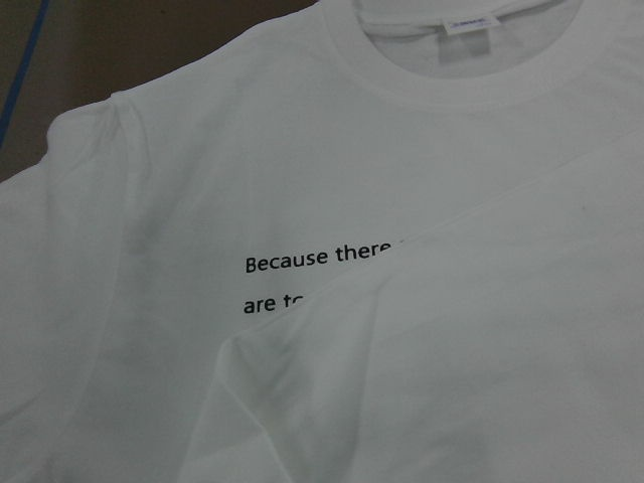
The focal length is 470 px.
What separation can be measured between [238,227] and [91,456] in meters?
0.13

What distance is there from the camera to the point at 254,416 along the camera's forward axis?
8.17 inches

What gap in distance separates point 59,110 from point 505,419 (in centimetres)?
35.4

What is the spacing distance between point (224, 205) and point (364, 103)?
105 millimetres

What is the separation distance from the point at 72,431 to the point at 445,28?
31.5 cm

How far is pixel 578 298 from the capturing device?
20.8 cm

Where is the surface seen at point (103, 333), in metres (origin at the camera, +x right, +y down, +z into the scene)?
(-0.119, 0.051, 0.252)

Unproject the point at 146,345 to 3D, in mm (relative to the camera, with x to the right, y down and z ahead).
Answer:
(-92, 55, 243)

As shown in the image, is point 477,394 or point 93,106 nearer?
point 477,394

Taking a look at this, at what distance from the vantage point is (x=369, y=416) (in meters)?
0.20

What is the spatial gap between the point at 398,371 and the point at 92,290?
0.18 m

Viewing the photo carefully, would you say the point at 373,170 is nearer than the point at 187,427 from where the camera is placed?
No

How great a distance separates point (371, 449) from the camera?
0.643 ft

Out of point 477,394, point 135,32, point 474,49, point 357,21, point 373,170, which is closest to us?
point 477,394

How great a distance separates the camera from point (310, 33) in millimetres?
318

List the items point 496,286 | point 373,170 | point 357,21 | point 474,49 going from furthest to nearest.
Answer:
point 357,21 → point 474,49 → point 373,170 → point 496,286

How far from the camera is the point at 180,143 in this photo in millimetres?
300

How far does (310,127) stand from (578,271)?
166mm

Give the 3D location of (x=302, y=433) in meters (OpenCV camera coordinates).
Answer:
(-0.009, 0.084, 0.202)

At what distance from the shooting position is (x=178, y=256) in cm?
26.4

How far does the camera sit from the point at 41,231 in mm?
293

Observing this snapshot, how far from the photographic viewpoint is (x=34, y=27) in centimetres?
39.8

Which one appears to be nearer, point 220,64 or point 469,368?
point 469,368
